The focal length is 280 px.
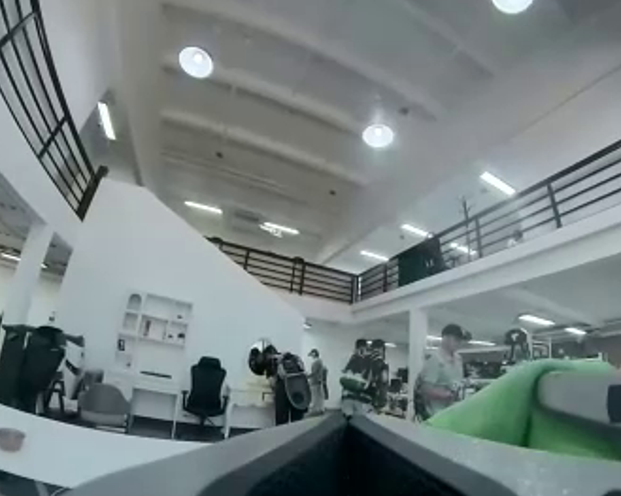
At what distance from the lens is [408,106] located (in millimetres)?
4558

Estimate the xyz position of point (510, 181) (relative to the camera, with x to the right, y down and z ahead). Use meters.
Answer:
(3.318, -1.185, 4.102)

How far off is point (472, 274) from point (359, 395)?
2197mm

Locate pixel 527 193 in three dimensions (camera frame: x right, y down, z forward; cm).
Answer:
(283.6, -78.9, 315.0)

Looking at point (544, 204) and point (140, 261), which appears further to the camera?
point (140, 261)

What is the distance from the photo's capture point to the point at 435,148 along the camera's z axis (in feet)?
15.85

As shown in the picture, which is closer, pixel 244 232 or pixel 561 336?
pixel 561 336

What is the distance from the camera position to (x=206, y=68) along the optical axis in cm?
351.5

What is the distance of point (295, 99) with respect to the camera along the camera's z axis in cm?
475.7

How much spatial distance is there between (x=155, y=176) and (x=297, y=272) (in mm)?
3749

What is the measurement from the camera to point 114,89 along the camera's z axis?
12.098ft

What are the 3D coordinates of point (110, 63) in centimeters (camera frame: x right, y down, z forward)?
(-284.0, -263.8, 330.4)

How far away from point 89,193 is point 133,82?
182.3 cm

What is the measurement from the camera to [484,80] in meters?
3.82

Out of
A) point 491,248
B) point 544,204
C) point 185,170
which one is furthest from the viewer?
point 185,170

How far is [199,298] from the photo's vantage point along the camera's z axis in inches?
154.39

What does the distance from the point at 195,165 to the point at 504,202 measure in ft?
19.83

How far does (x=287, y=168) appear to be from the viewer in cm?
611.7

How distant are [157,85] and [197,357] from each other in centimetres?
460.6

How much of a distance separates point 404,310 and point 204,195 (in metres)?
4.87

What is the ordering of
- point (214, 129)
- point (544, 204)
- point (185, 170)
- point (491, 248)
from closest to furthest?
point (544, 204)
point (491, 248)
point (214, 129)
point (185, 170)

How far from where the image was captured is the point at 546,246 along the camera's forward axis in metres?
2.52

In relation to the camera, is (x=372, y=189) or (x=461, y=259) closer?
(x=461, y=259)
